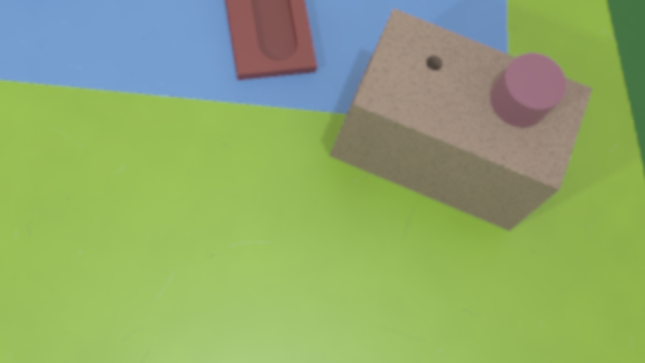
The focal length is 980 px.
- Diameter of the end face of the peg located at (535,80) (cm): 2.9 cm
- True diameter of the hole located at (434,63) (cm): 0.9 cm
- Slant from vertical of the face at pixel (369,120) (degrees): 1°
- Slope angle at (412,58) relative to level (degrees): 0°
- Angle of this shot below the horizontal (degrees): 69°
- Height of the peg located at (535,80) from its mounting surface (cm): 2.3 cm
